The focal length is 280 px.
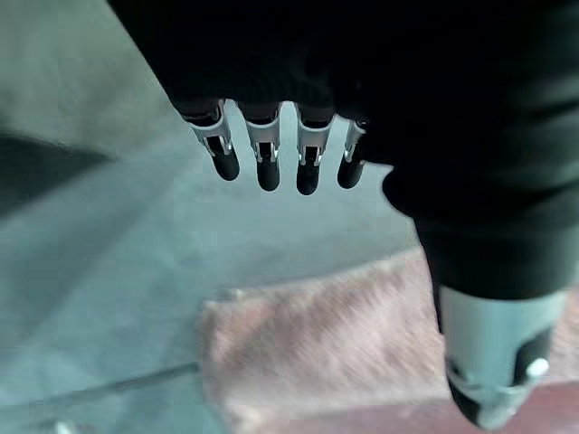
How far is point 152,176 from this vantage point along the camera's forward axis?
1.047 feet

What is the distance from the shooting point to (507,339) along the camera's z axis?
0.074m

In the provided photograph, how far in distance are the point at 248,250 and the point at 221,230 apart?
0.123 feet

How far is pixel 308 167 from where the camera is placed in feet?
0.531

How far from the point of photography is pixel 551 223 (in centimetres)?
5.5

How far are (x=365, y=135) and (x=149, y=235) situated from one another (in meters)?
0.319

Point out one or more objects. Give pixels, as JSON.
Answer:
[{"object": "towel", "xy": [317, 344]}]

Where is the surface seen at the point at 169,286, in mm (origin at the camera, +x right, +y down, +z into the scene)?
(-145, 60, 328)

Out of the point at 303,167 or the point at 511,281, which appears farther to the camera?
the point at 303,167

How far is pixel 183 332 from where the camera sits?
32.9 centimetres

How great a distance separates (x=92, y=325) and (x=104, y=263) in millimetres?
83

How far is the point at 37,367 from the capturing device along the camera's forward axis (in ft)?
1.264

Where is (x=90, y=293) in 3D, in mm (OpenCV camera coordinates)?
(-255, 74, 356)

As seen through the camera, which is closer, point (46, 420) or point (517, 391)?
point (517, 391)

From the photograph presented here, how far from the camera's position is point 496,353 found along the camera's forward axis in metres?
0.079

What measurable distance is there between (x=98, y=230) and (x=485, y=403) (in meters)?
0.394

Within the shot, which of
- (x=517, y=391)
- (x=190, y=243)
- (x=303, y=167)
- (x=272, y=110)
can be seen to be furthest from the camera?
(x=190, y=243)

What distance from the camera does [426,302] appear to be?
21.0cm
